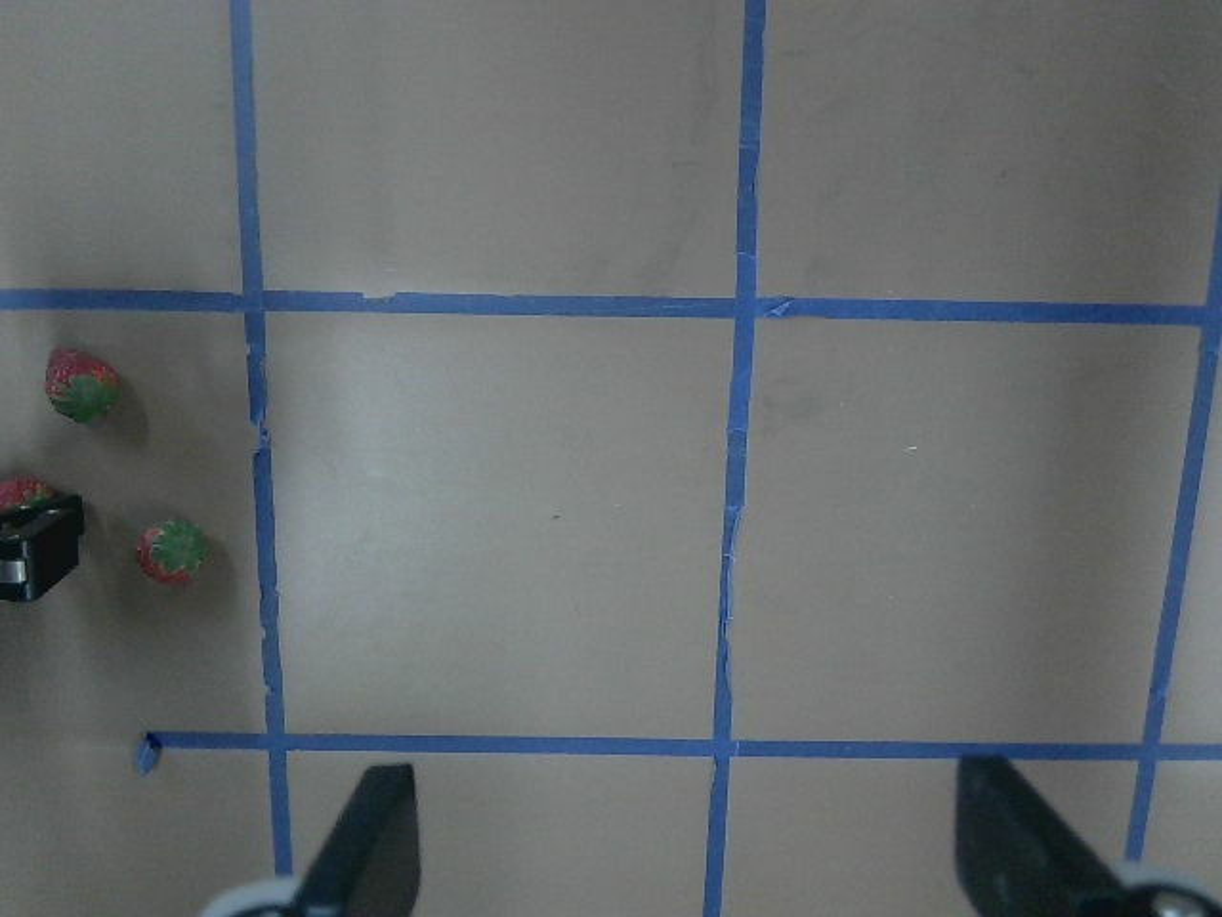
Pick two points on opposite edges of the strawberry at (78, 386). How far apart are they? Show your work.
Actual size ≈ 2.9 cm
Edge pixels: (65, 413), (92, 358)
Size in pixels = √((92 - 65)² + (413 - 358)²) = 61 px
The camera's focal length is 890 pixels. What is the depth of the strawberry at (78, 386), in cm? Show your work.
Depth = focal length × actual size / size in pixels = 890 × 2.9 / 61 = 42.3 cm
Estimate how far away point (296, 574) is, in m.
0.467
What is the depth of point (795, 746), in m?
0.487
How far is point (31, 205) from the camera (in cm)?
43.2
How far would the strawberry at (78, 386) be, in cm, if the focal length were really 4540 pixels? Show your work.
Depth = focal length × actual size / size in pixels = 4540 × 2.9 / 61 = 215.8 cm
